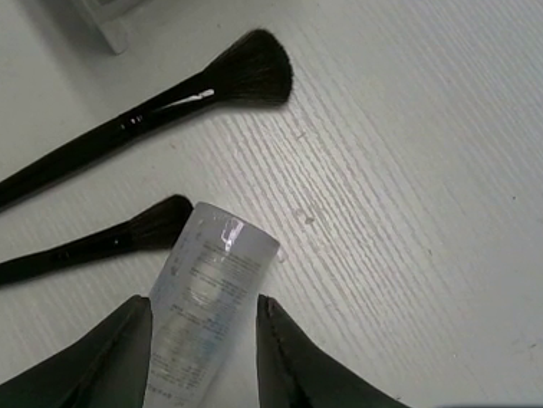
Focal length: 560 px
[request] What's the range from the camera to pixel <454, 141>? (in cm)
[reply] 27.7
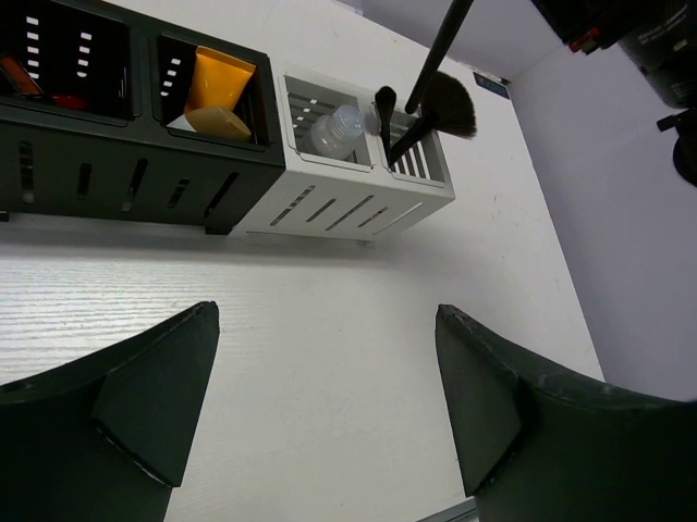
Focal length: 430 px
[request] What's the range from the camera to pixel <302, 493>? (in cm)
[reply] 37.1
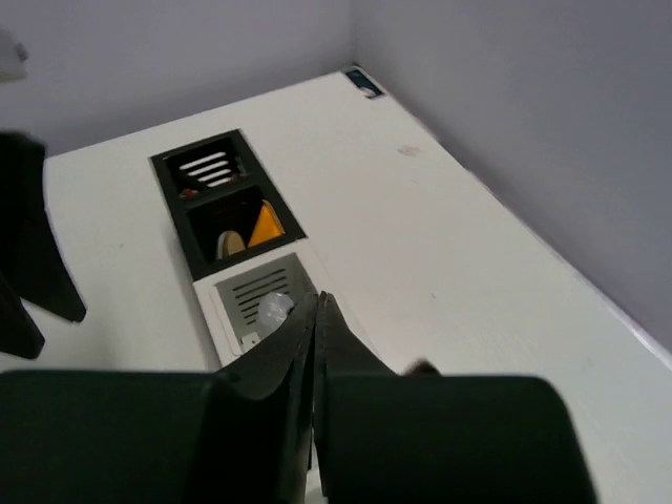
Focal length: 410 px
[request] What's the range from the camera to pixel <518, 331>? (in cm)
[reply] 45.3
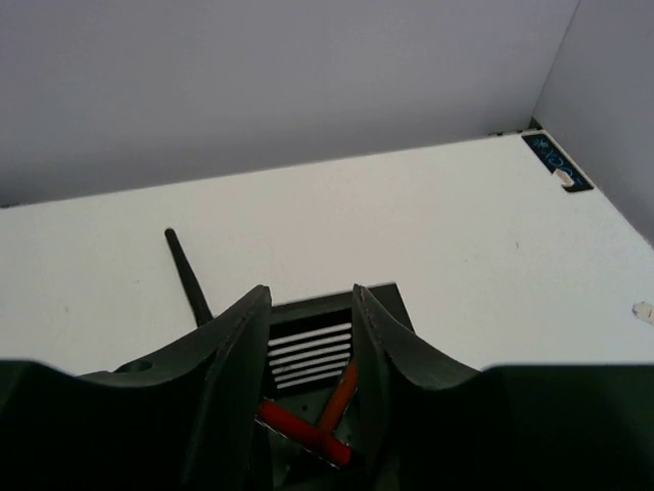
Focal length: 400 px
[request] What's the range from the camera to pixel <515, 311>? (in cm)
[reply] 35.3
